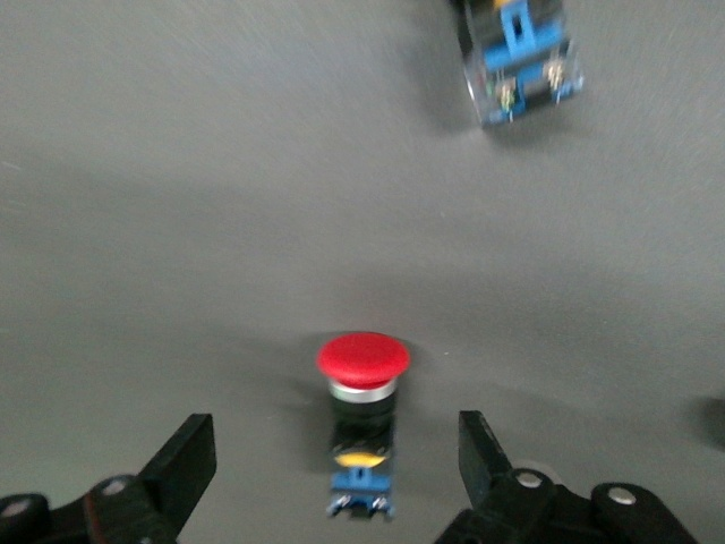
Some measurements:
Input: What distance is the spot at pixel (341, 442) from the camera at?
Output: About 19.2 centimetres
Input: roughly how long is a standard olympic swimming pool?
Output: an olympic swimming pool is 50 metres long.
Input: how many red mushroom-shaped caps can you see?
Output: just one
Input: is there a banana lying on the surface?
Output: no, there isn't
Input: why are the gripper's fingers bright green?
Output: they're not green, the gripper's fingers are black.
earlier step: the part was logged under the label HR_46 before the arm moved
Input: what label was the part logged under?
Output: HR_46
